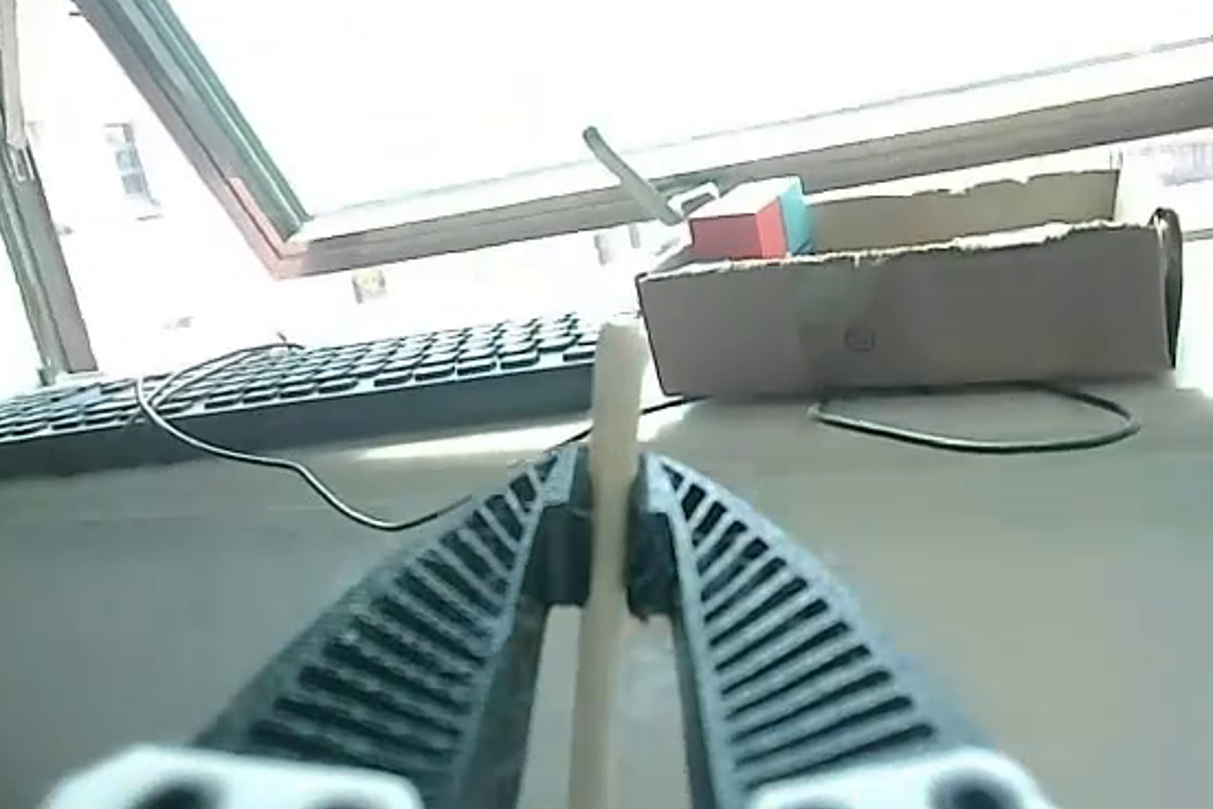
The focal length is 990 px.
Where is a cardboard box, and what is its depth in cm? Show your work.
Pixel: (1040, 278)
Edges: (641, 307), (1178, 269)
Size in pixels = sqrt((1178 - 641)^2 + (307 - 269)^2) = 538 px
Real size ≈ 17.5 cm
Distance from the camera = focal length * real size / size in pixels = 990 * 17.5 / 538 = 32.2 cm
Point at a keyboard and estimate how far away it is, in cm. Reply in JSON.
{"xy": [513, 370], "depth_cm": 39.9}
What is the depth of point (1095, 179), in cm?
41.4
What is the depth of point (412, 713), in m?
0.083
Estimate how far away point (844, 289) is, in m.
0.331
